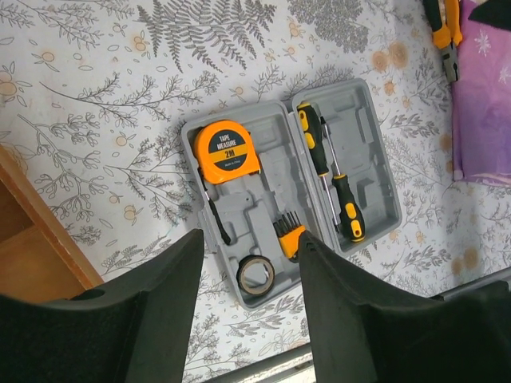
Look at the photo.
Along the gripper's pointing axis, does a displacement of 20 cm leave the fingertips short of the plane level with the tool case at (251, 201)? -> no
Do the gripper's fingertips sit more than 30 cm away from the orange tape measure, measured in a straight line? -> no
